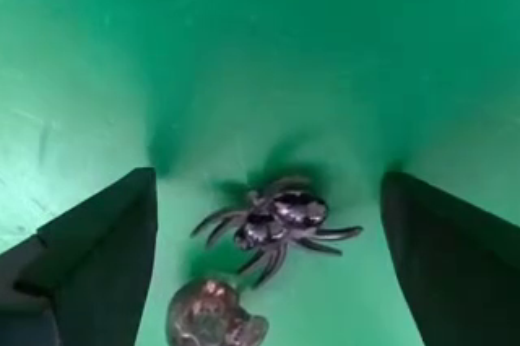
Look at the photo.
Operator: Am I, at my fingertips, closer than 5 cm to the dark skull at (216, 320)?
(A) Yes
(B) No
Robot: A
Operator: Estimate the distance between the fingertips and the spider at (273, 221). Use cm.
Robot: 0.7 cm.
